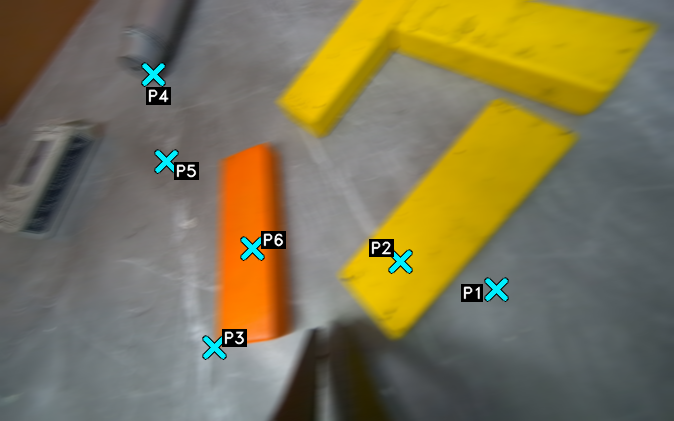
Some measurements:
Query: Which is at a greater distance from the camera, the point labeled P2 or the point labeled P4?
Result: the point labeled P4
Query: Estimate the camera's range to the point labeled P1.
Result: around 8.7 cm
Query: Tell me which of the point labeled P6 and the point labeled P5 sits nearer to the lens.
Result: the point labeled P6
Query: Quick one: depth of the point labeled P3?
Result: around 11.8 cm
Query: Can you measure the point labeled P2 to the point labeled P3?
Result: around 10.1 cm
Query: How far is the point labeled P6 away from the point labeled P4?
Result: around 19.3 cm
